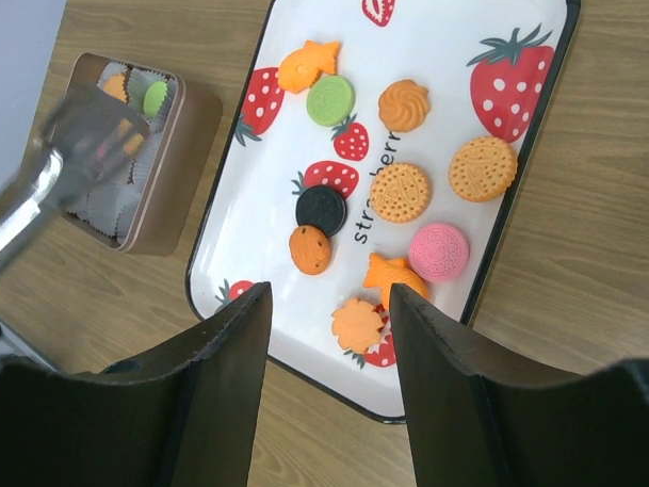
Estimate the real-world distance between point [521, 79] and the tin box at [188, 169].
12.2 inches.

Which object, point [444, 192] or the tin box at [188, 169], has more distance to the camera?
The tin box at [188, 169].

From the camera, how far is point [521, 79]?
11.6 inches.

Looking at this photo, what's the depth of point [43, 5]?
24.1 inches.

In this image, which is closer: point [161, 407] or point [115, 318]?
Point [161, 407].

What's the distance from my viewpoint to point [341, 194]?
14.0 inches.

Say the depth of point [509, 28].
11.9 inches.

